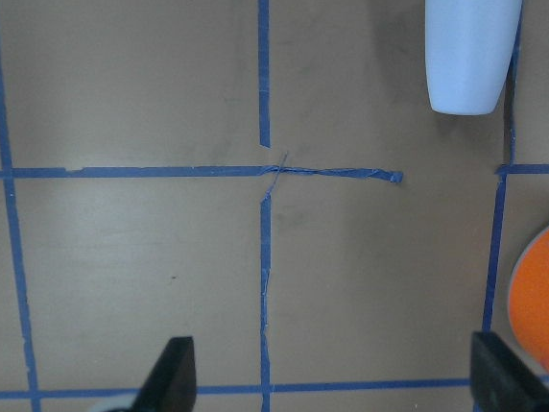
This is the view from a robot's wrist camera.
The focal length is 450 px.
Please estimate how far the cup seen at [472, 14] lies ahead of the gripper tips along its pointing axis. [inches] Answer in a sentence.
Moving straight along its axis, the tool tip reaches the level of the cup seen at [472, 14] after 8.1 in.
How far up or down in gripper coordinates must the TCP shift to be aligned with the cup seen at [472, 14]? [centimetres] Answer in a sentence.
For the arm to point straight at the cup seen at [472, 14], its up/down shift in the gripper's own frame is 16.9 cm up.
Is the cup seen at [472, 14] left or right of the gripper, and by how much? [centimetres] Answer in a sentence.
The off-center distance of the cup seen at [472, 14] from the gripper centerline is 12.3 cm to the right.
